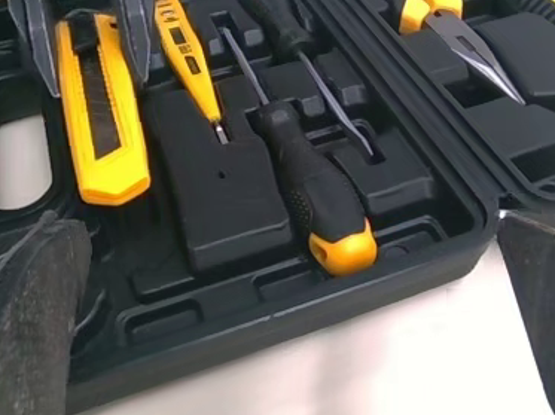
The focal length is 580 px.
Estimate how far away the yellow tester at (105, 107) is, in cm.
22.1
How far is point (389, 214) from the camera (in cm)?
22.2
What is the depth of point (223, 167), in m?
0.236
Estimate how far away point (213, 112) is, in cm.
25.8
